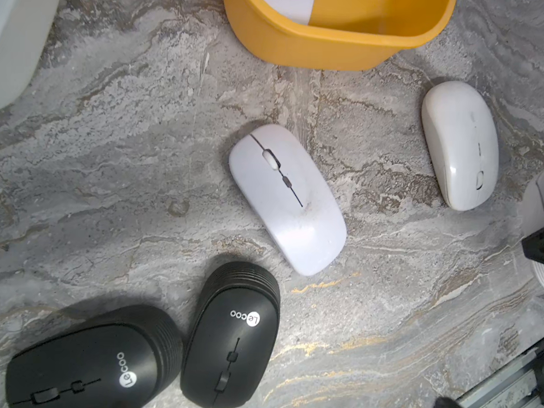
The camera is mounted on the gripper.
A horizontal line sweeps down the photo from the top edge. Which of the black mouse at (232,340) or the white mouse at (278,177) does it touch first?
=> the white mouse
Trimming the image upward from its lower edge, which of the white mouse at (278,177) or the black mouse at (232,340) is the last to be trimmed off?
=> the white mouse
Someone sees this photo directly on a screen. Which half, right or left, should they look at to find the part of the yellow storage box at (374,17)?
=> right
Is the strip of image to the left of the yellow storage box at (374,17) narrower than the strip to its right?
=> no
